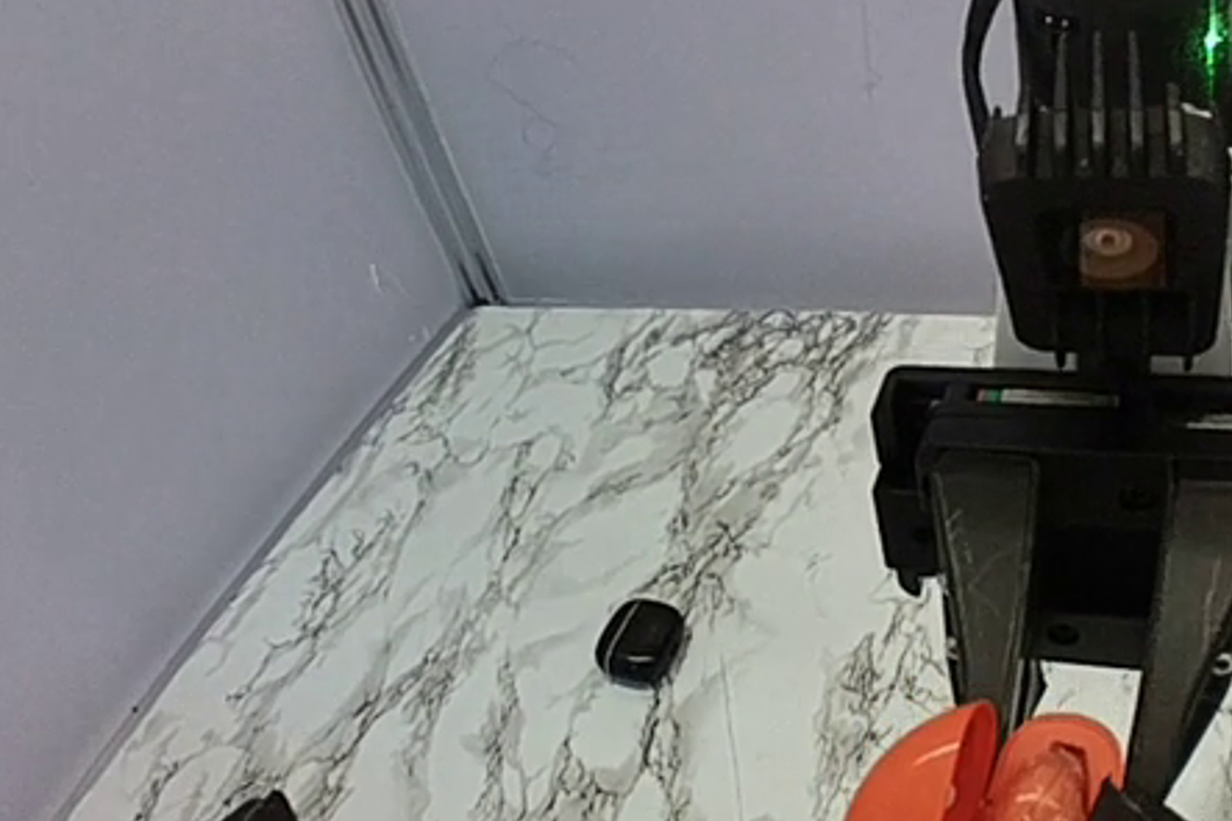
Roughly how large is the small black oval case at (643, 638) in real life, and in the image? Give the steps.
Physical size ≈ 5.2 cm
Endpoints: (621, 683), (661, 603)
Size in the image = √((661 − 621)² + (683 − 603)²) = 89 px
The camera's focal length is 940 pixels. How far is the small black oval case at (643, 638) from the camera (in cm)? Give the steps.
Distance from the camera = focal length × physical size ÷ size in the image = 940 × 5.2 ÷ 89 = 54.9 cm
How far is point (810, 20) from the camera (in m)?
0.67
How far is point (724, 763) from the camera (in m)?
0.47
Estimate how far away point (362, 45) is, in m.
0.81
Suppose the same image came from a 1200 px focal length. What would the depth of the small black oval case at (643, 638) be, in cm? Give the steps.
Distance from the camera = focal length × physical size ÷ size in the image = 1200 × 5.2 ÷ 89 = 70.1 cm
